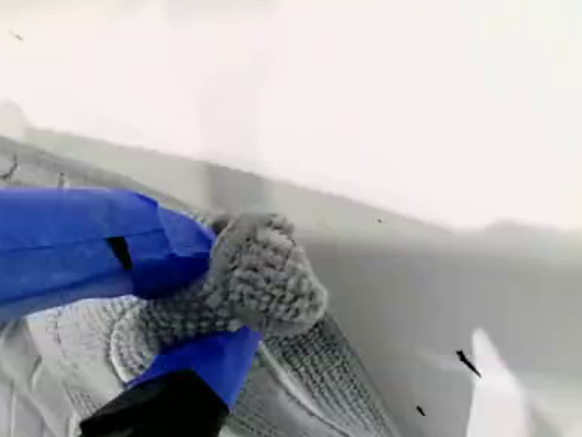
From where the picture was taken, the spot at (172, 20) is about 19.0cm away.
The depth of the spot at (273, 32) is 17.2cm.
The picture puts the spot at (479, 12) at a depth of 14.3cm.
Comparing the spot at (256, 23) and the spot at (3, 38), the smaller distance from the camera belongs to the spot at (256, 23).
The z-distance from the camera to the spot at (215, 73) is 18.4cm.
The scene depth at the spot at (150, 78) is 19.7cm.
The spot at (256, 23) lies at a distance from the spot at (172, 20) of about 2.9cm.
